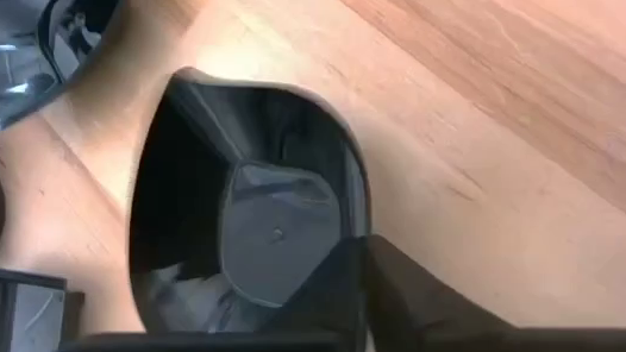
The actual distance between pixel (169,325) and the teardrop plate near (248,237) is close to 0.038 meters.
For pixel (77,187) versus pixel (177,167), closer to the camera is pixel (177,167).
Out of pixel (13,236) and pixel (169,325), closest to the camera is pixel (169,325).
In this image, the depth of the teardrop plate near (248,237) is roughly 0.134 meters.
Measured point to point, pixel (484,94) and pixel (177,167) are 0.104 meters apart.
